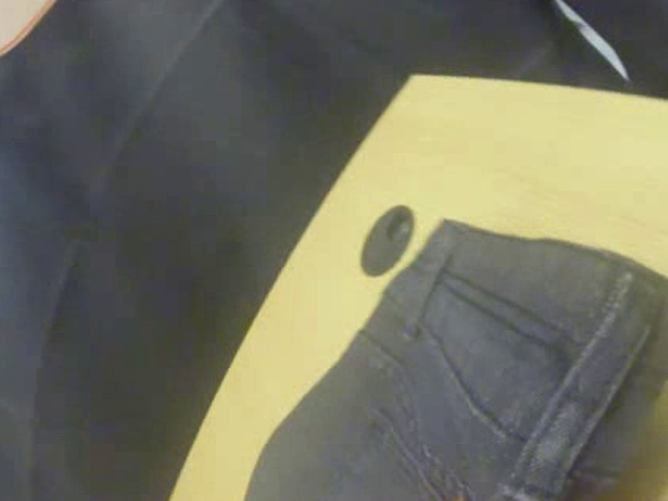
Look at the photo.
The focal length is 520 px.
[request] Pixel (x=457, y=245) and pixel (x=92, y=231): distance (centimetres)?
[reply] 46.7
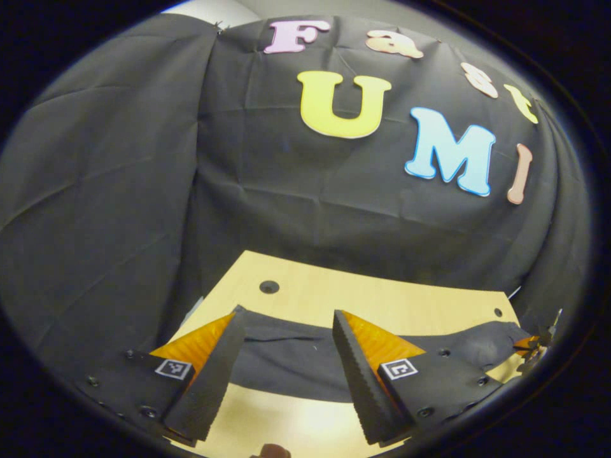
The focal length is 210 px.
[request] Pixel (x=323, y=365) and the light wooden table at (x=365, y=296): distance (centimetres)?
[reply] 31.3
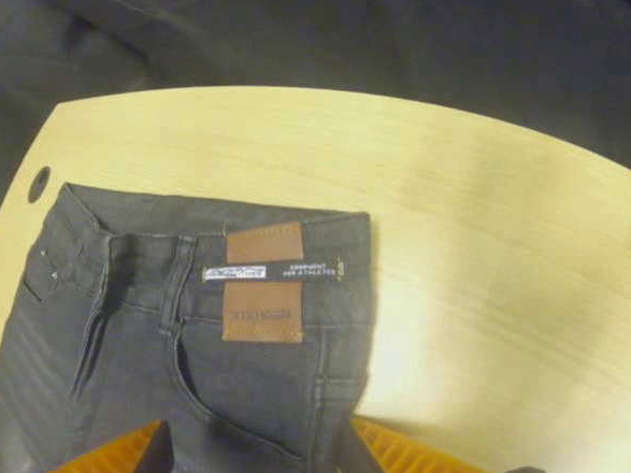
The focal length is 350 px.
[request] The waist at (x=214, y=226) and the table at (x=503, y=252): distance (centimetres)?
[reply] 14.7
